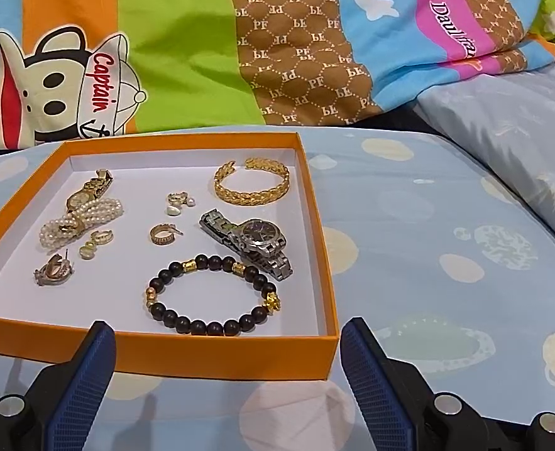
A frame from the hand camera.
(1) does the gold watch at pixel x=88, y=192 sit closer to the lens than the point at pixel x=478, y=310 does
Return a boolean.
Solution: False
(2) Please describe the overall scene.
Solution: An assortment of jewellery and watches is laid out in a shallow tray on a pale blue patterned fabric surface. Brightly coloured printed fabric lies behind the tray, and two dark gripper fingers are visible at the bottom of the view.
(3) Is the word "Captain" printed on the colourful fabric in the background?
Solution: Yes, the word "Captain" is printed on the fabric.
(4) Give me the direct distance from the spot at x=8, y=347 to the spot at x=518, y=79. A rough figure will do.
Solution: About 69 cm
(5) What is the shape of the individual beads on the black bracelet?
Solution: The black beads are round.
